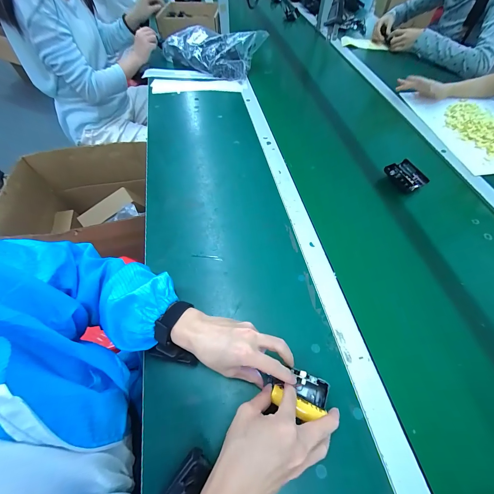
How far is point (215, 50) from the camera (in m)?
0.794
